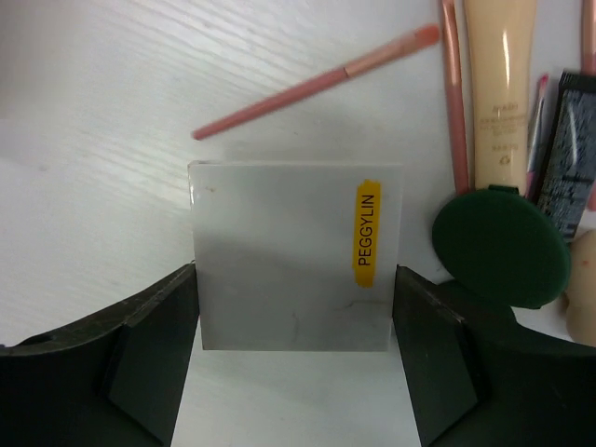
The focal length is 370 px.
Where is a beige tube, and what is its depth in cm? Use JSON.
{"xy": [502, 84], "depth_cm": 13.2}
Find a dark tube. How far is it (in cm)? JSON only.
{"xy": [568, 158], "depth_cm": 13.9}
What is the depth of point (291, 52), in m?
0.14
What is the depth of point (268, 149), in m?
0.15
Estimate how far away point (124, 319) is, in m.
0.09
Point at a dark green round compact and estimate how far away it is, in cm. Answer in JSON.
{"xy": [500, 244], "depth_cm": 14.3}
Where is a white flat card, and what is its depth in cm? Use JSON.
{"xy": [293, 252], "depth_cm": 13.0}
